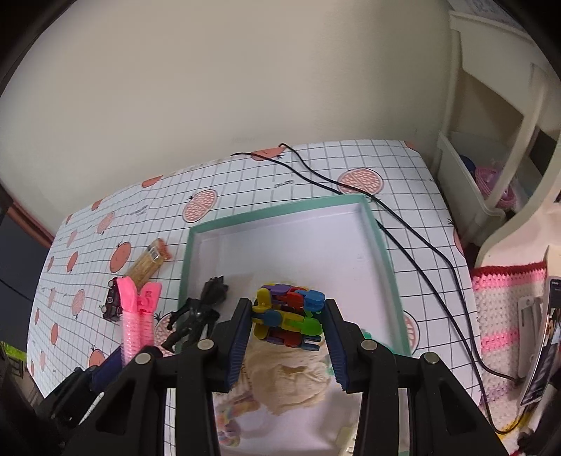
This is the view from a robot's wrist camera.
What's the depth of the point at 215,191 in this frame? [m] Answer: 0.347
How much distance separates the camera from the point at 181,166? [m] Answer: 0.466
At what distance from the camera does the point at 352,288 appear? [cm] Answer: 21.8
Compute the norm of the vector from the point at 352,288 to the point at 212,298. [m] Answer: 0.150
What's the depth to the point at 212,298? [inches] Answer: 8.6
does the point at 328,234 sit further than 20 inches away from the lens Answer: nope
